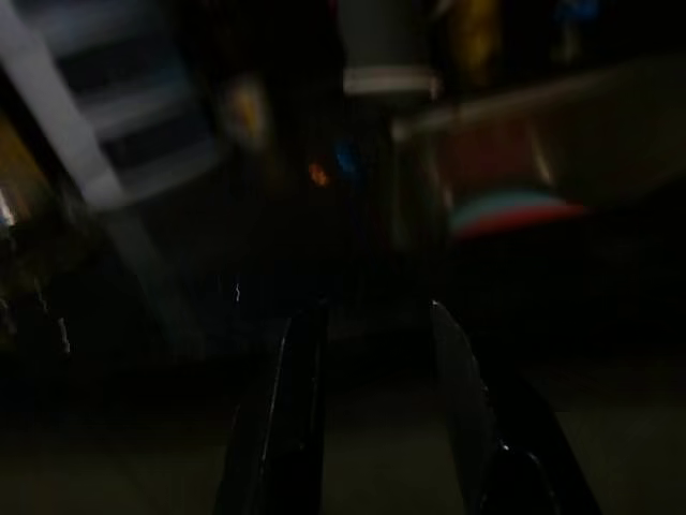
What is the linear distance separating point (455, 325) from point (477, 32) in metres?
0.615

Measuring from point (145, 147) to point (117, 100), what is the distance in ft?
0.216

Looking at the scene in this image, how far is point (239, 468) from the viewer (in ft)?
0.209

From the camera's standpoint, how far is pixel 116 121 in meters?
0.552

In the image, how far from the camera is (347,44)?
0.570 meters

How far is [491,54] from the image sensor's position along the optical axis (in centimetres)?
60.2

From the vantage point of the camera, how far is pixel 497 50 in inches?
23.63

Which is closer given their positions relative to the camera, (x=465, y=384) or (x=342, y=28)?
(x=465, y=384)

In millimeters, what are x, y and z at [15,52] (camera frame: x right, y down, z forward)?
(-386, -229, 503)

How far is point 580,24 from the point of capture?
1.847 ft

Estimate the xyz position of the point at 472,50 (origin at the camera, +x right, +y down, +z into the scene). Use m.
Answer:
(0.181, -0.279, 0.607)

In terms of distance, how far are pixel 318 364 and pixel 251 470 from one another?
24mm

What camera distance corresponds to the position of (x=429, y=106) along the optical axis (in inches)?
23.25

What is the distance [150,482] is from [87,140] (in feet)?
1.363

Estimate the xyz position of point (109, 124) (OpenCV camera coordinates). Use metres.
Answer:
(-0.300, -0.157, 0.545)

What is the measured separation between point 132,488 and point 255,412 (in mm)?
352

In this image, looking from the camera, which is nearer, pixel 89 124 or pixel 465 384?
pixel 465 384

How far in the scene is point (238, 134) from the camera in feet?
2.116

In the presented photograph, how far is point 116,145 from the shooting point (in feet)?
1.820

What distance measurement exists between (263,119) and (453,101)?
0.280 metres
